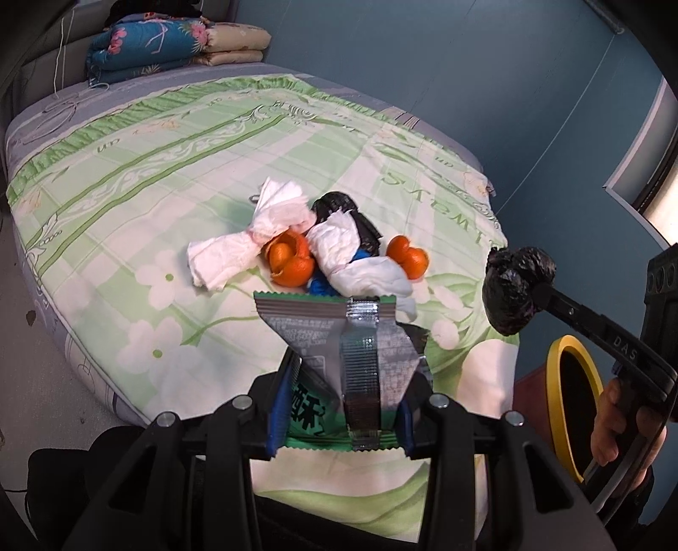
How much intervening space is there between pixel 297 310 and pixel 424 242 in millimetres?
369

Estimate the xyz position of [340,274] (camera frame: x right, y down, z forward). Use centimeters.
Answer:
(0.2, -1.2, 23.3)

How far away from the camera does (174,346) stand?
0.184 m

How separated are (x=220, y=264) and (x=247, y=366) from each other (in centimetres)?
9.6

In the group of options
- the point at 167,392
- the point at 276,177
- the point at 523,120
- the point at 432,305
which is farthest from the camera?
the point at 523,120

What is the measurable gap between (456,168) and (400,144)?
0.213 meters

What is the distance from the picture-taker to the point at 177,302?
20.8 cm

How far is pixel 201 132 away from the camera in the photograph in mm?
424

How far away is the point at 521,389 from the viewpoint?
30.3cm

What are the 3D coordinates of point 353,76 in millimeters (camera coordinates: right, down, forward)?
(97, -1423, 1317)

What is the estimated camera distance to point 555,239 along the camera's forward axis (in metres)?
0.795

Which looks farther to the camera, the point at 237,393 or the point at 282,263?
the point at 282,263

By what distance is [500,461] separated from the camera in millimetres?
53

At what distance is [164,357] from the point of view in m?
0.173

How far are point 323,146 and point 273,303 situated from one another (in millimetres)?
533

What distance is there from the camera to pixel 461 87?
3.629 feet

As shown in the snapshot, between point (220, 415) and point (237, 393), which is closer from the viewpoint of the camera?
point (220, 415)

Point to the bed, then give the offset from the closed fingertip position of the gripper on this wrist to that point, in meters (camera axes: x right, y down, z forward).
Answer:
[127,178], offset (-0.324, -0.203, 0.144)
